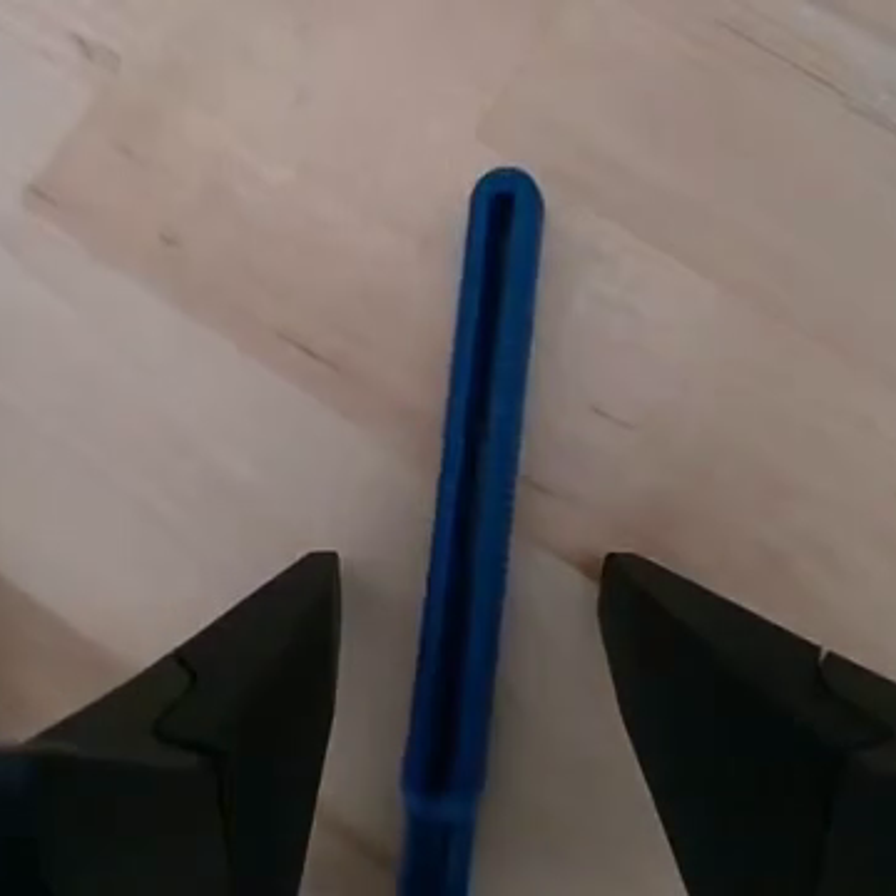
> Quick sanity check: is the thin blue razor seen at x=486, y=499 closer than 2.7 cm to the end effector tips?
yes
